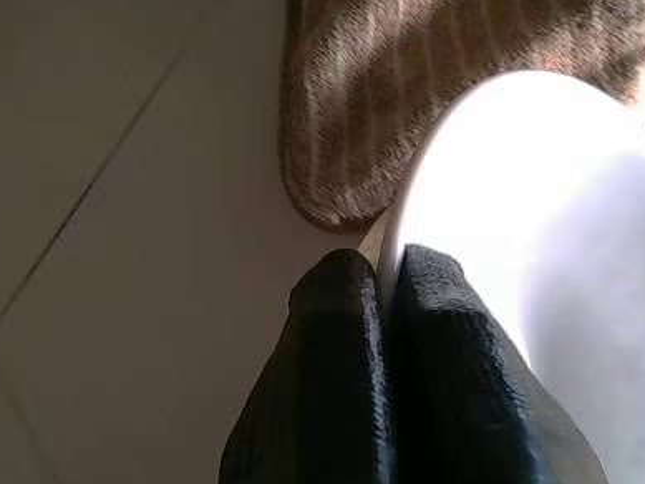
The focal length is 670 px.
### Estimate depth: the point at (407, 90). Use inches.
That's 9.8 inches.

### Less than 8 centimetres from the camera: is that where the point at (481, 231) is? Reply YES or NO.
NO.

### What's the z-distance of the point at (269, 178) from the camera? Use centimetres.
It's roughly 28.6 centimetres from the lens.

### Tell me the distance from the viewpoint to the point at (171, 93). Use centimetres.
Close to 33.2 centimetres.

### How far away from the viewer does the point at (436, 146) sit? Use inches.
I'd say 4.2 inches.

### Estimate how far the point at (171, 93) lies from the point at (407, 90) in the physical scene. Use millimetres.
I get 136 millimetres.

